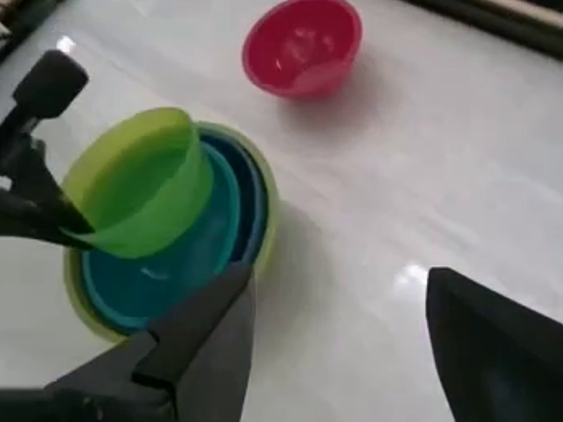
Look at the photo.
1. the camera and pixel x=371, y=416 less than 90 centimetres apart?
Yes.
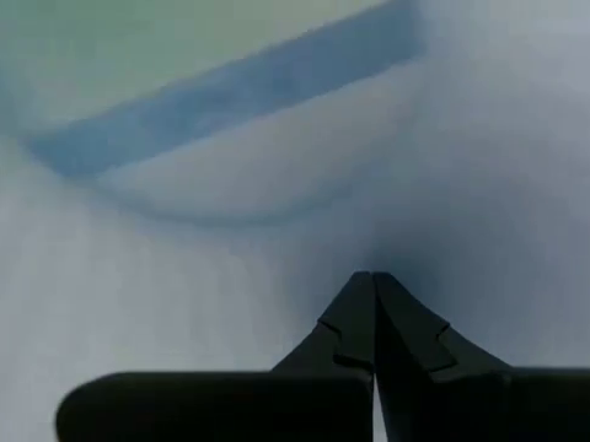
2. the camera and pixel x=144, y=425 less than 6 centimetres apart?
Yes.
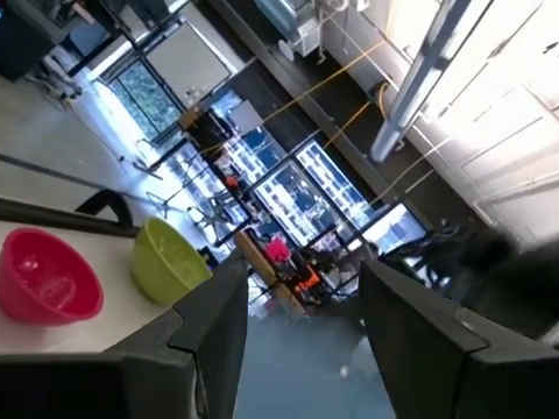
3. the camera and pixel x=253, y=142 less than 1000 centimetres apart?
Yes.
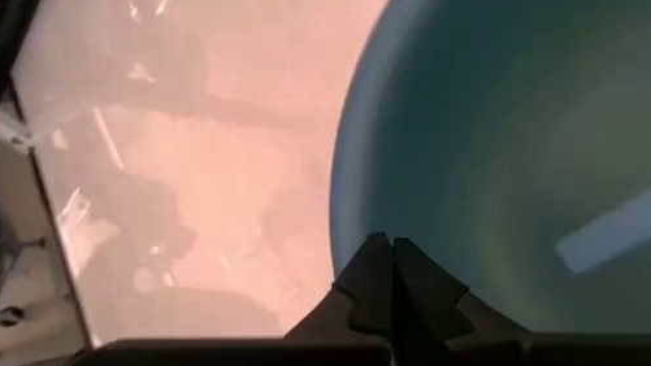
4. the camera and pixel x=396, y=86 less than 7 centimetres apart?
No.
